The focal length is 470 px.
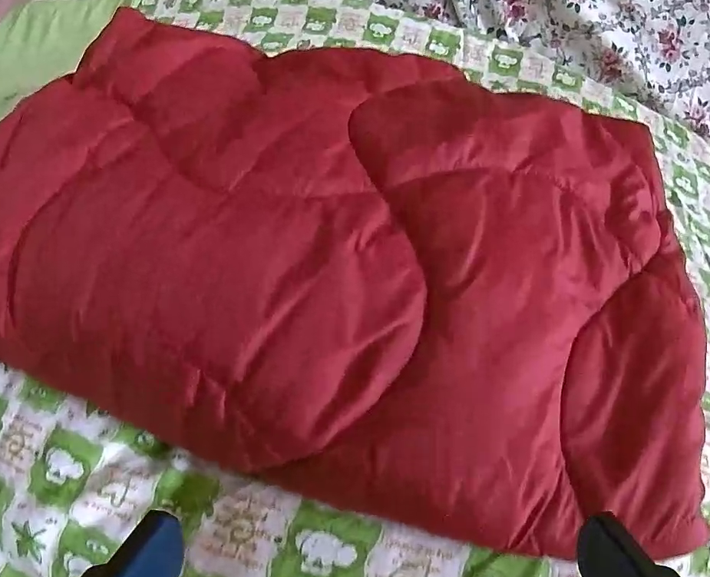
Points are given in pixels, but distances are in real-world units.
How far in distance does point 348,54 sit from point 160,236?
0.20m

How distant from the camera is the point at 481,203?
0.668 ft

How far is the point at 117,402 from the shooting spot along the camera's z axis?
194 millimetres

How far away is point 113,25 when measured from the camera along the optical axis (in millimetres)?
319

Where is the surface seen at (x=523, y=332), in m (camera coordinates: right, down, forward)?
(0.064, 0.015, 0.172)

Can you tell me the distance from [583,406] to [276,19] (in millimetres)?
602

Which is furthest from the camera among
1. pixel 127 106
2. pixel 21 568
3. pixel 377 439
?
pixel 127 106

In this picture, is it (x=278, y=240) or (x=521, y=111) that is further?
(x=521, y=111)

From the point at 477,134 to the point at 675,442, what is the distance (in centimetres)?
17.3

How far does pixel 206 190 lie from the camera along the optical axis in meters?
0.20

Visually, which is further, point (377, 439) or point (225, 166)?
point (225, 166)

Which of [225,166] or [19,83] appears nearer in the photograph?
[225,166]

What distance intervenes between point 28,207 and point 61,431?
4.99 inches

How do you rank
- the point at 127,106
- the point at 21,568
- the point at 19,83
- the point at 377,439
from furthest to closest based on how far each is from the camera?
the point at 19,83 → the point at 127,106 → the point at 21,568 → the point at 377,439

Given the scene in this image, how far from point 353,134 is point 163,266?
0.12m

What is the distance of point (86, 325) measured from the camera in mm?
178

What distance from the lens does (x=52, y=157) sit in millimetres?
229

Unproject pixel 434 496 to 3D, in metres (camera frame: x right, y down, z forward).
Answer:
(0.028, 0.072, 0.152)

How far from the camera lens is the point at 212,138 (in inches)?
8.94

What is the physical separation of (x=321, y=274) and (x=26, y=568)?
9.00 inches

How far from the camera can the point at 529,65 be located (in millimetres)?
520

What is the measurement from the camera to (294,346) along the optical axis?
16.8 centimetres

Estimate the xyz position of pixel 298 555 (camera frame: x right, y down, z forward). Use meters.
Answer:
(-0.026, 0.113, 0.179)
